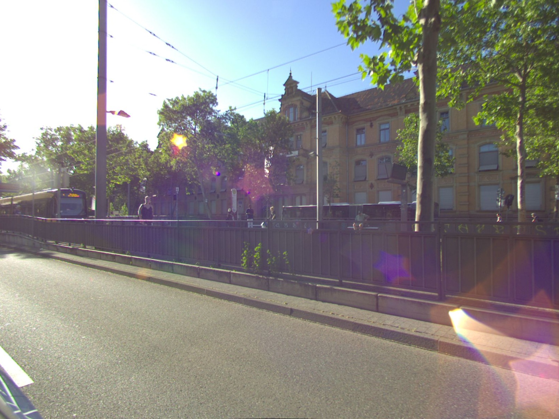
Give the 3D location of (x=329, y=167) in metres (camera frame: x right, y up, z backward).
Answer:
(6.43, 5.32, -45.07)

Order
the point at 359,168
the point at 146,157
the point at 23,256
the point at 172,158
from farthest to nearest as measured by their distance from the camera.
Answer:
the point at 146,157, the point at 359,168, the point at 172,158, the point at 23,256

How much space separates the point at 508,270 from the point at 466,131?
123 feet

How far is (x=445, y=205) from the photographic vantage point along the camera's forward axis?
123 feet

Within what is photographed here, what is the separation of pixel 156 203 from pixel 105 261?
66820 millimetres

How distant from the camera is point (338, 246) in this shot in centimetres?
515

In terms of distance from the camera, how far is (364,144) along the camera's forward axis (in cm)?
4399

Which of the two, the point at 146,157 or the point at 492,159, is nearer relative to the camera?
the point at 492,159

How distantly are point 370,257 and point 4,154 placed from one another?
35.9m

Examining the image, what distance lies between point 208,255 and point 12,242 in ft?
52.2

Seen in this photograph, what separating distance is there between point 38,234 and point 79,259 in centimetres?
620

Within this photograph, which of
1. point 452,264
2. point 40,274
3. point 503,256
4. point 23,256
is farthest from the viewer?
point 23,256

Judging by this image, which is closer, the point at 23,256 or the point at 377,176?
the point at 23,256

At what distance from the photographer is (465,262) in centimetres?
401

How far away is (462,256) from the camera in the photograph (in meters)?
4.05

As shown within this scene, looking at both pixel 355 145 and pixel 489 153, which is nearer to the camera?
pixel 489 153

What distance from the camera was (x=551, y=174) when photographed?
20.6 metres

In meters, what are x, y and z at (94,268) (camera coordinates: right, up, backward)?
(-5.07, -1.56, -9.54)

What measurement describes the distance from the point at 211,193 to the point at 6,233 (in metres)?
44.3

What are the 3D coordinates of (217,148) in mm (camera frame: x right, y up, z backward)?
(-6959, 6613, -38898)

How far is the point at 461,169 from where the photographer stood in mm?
36368

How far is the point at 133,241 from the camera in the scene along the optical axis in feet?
30.3

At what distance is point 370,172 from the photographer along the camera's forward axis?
4336 centimetres
